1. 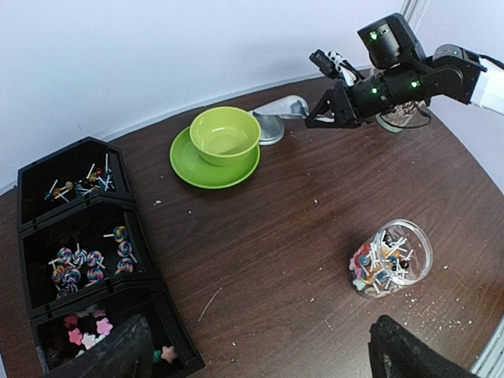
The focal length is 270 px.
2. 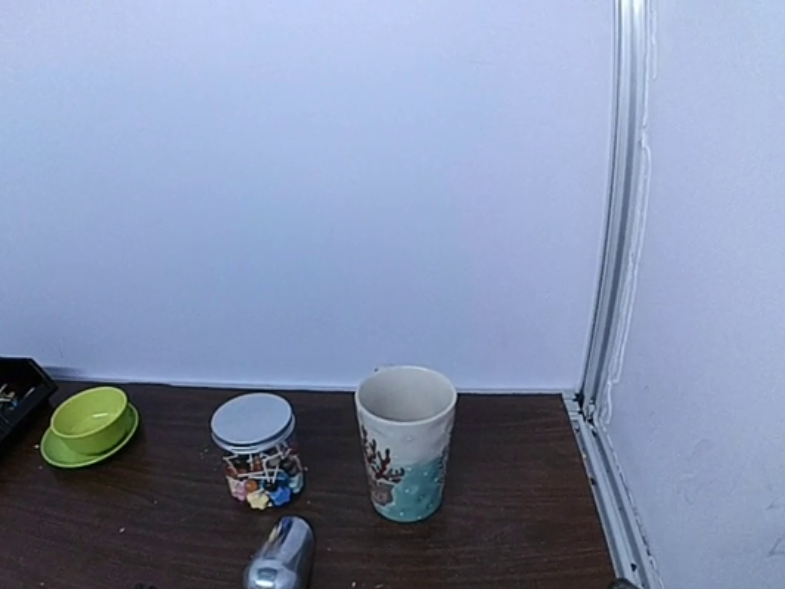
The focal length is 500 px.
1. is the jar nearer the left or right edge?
Left
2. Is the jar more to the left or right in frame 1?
Right
